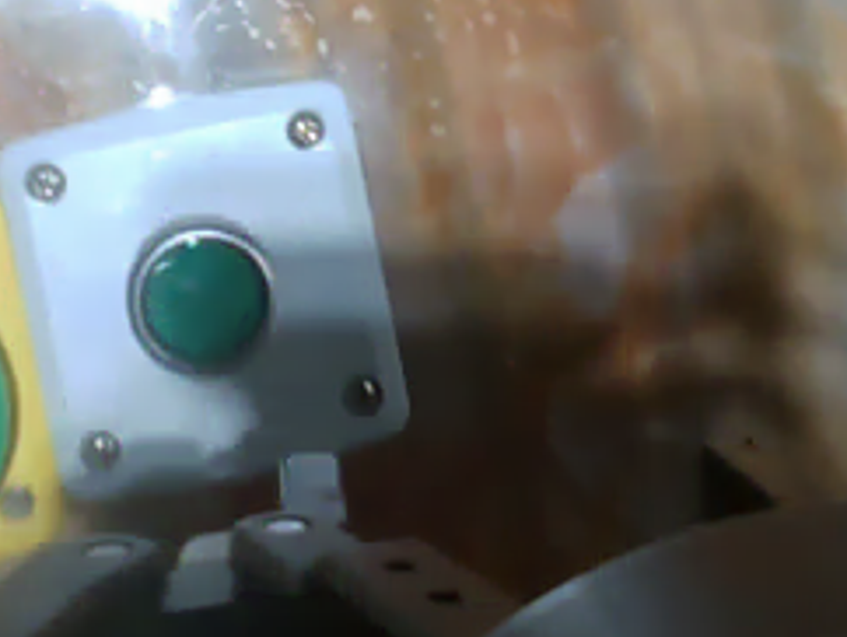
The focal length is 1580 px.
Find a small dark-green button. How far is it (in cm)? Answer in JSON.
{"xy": [201, 288], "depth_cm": 29.5}
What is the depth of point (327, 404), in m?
0.31
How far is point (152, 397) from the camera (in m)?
0.30
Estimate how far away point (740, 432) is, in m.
0.39
